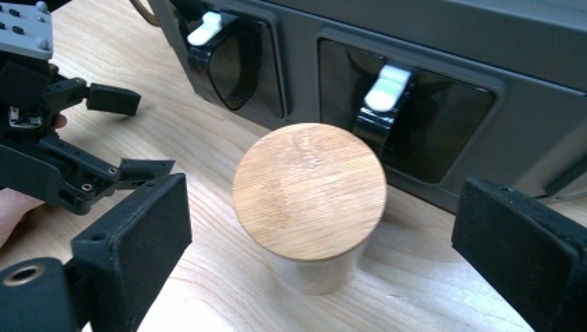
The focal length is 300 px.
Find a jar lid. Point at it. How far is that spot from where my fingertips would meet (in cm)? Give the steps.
Where the fingertips would meet: at (317, 184), depth ≈ 11.2 cm
Jar lid: at (309, 188), depth ≈ 13.3 cm
Forward = object depth - fingertip depth = 13.3 - 11.2 = 2.1 cm
Right of the fingertips ≈ -0.2 cm
Down from the fingertips ≈ 0.3 cm
Distance = √(forward² + right² + down²) = √(2.1² + (-0.2)² + 0.3²) = 2.1 cm
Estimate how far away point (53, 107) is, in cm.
22.9
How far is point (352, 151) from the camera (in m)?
0.140
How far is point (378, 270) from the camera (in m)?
0.186
